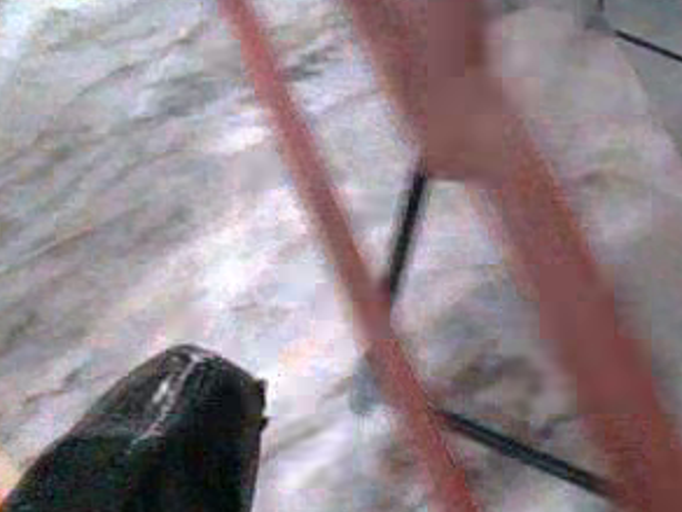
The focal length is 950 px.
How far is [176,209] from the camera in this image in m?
1.044

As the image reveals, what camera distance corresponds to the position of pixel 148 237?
3.352 feet

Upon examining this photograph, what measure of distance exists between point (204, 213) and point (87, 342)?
7.30 inches

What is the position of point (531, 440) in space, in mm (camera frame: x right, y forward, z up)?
(179, 871, -174)

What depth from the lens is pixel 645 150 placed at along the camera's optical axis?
1.102 metres

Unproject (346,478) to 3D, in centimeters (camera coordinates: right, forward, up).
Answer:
(0.5, 85.3, -20.1)

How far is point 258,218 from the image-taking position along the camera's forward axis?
1038mm

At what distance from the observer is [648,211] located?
1.042 metres

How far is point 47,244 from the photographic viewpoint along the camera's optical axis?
1015mm

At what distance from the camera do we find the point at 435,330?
95.0cm

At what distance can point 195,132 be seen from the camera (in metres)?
1.113

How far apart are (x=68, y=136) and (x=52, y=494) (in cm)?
107.5

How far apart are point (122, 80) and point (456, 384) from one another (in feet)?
1.758

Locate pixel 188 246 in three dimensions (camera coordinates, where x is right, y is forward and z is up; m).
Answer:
(-0.152, 1.014, 0.007)

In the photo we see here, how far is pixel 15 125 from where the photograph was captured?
111.3 cm

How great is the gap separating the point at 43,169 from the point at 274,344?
12.91 inches

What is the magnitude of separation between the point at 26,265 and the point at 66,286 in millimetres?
48
